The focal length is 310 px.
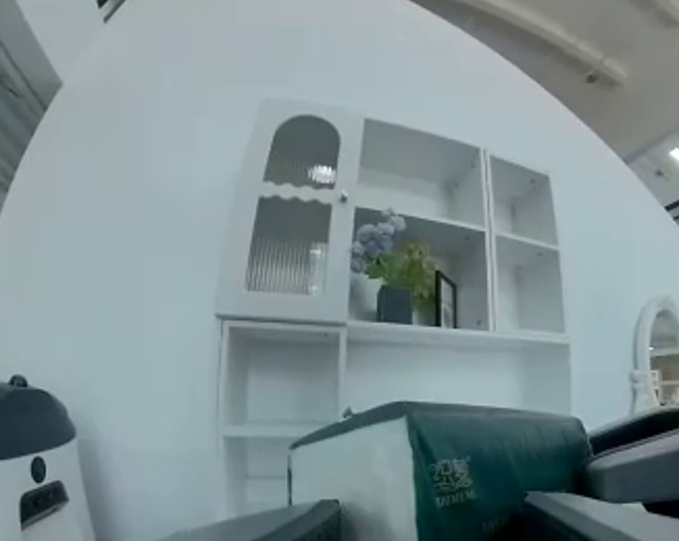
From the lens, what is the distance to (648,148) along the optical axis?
130.43 inches

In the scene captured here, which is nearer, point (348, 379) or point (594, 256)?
point (348, 379)

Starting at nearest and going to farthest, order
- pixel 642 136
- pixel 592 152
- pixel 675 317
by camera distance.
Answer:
1. pixel 675 317
2. pixel 592 152
3. pixel 642 136

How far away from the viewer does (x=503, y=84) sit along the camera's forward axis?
157.8cm

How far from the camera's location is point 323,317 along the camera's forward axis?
29.53 inches

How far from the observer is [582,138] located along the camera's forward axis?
1557 millimetres

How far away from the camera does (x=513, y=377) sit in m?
1.00

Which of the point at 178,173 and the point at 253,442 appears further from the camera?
the point at 178,173

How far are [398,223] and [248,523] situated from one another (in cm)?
77.3

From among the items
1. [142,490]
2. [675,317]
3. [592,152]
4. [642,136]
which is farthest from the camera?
[642,136]

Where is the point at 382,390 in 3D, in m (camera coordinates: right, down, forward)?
(0.128, 0.382, 0.954)

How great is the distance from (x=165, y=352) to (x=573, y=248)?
5.569 ft

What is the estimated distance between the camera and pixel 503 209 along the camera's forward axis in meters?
1.20

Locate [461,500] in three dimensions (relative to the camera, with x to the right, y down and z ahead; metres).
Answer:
(0.030, 0.060, 0.064)

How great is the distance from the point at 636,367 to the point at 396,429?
1.77 m

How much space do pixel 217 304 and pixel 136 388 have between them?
48.5cm

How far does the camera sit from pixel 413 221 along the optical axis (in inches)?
35.96

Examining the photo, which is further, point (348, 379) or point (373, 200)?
point (373, 200)

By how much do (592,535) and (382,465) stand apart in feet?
0.18

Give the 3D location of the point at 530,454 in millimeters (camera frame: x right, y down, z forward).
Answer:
(63, 61, 80)

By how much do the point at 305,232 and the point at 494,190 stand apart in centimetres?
78.6

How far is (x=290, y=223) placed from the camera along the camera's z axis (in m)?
0.83

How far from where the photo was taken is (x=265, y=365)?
3.131 feet
